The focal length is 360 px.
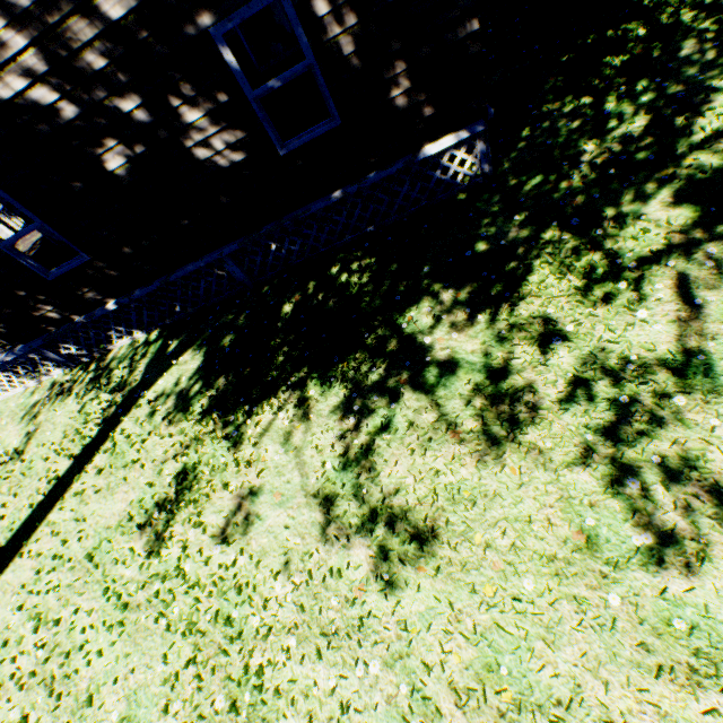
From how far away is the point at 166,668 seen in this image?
4.13 metres

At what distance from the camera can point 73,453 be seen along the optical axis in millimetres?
6914

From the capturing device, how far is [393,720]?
3.14m

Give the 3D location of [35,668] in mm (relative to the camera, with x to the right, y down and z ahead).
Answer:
(-4328, 4073, 4801)

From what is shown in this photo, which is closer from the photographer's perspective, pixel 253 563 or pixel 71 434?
pixel 253 563

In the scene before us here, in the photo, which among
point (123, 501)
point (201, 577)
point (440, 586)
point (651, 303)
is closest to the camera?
point (440, 586)

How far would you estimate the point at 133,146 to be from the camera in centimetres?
523

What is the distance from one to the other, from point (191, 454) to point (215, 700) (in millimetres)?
3081

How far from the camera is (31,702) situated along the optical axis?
4.50 metres

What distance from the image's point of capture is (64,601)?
5105 mm

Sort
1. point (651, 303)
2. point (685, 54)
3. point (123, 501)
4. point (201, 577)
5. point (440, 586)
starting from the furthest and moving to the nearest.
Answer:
point (685, 54) > point (123, 501) > point (201, 577) > point (651, 303) > point (440, 586)

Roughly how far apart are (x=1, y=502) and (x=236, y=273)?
6.36m

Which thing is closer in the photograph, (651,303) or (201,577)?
(651,303)

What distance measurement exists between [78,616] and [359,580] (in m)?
4.20

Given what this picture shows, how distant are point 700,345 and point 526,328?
1661mm

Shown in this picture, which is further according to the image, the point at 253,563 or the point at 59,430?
the point at 59,430

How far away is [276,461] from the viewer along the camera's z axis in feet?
16.5

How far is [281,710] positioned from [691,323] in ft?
18.9

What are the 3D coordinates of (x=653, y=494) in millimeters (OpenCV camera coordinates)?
(2636, 1198, 3264)

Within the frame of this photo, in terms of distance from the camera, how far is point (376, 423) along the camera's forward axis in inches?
187

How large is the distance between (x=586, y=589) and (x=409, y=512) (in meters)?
1.69

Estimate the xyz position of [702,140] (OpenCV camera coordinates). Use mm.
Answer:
(4766, -3090, 5059)

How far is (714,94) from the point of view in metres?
5.44
